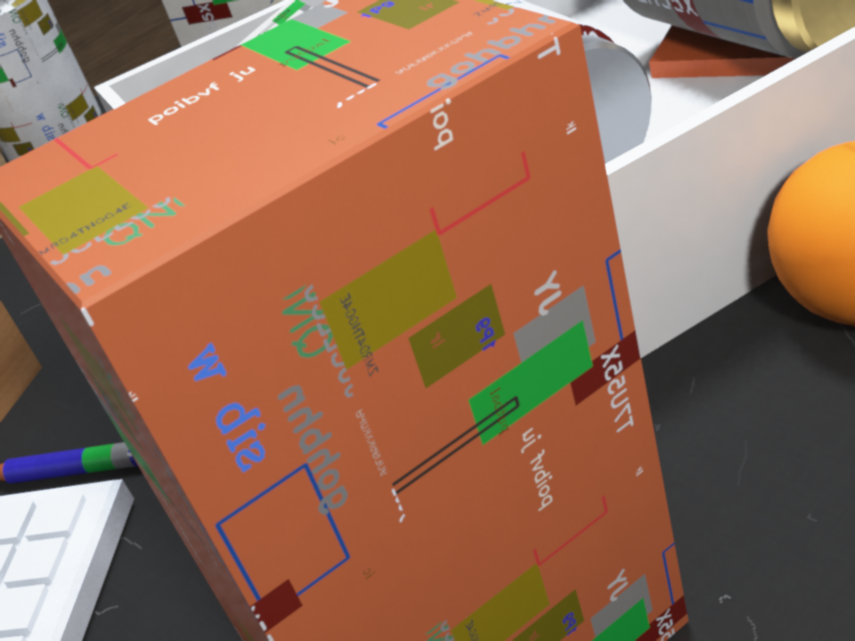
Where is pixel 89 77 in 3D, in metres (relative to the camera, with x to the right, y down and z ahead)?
(-0.796, -0.574, 2.553)

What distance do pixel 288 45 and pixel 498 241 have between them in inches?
2.32

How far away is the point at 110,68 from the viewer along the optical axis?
8.409ft

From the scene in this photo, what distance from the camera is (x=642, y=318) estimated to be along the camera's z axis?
367 mm

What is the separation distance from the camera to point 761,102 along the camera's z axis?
1.147 ft

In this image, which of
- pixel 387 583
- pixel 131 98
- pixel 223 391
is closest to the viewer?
pixel 223 391

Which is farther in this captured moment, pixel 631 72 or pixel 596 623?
pixel 631 72

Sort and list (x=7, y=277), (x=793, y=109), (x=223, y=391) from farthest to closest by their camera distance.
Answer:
(x=7, y=277) > (x=793, y=109) > (x=223, y=391)

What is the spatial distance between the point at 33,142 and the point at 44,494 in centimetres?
28.9

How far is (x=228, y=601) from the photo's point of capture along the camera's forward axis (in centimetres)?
24.2

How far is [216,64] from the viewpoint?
0.21 m

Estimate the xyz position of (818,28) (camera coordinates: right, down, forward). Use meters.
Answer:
(0.156, -0.117, 0.434)

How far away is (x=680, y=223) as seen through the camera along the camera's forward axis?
35.6 centimetres

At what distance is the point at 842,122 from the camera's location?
373 millimetres

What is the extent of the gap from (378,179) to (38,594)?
0.22 m

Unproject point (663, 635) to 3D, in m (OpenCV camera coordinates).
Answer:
(0.062, 0.082, 0.284)

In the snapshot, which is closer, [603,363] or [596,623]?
[603,363]

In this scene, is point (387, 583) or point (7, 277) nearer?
point (387, 583)

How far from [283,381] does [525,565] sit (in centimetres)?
8.5

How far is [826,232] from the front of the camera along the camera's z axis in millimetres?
329

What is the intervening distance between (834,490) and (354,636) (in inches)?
6.42

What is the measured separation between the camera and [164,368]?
167 mm

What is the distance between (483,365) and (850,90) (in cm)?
22.6
